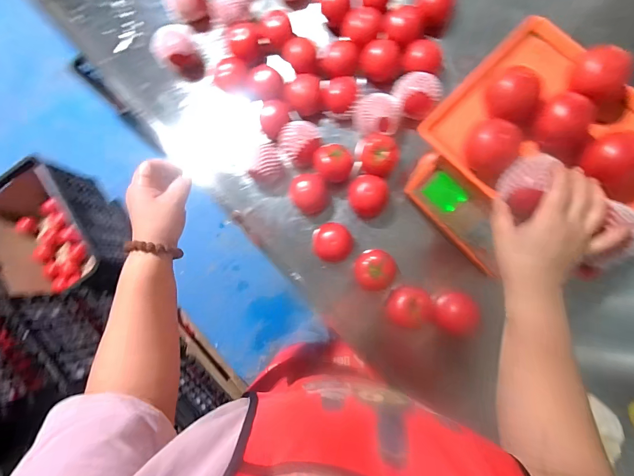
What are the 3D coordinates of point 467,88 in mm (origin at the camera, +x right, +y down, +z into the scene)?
(212, -211, 457)

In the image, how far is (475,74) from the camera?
456mm

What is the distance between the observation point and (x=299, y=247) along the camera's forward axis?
0.603m

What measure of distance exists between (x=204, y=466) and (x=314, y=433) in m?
0.084

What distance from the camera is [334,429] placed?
271 mm

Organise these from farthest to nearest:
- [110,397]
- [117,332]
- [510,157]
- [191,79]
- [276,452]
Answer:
[191,79], [510,157], [117,332], [110,397], [276,452]

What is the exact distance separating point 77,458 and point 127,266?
194 mm

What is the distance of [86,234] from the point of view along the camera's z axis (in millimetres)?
1152

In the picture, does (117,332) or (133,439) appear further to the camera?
(117,332)

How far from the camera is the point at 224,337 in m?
1.405

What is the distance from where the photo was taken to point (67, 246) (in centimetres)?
125.0

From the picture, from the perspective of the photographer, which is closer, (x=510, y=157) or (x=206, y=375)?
(x=510, y=157)

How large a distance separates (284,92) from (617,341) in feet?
2.643

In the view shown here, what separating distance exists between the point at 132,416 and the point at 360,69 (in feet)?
2.017

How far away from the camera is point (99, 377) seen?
0.342m

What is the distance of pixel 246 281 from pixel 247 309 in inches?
4.87

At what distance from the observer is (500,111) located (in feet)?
1.419

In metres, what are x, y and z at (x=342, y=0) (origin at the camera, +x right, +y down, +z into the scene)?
(0.047, -0.437, 0.594)

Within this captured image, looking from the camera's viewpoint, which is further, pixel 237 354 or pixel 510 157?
pixel 237 354

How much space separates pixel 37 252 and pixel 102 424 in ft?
4.291

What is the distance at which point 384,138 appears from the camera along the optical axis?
1.763 feet

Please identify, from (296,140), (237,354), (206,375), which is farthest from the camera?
(237,354)

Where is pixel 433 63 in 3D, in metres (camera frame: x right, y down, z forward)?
(0.202, -0.303, 0.562)
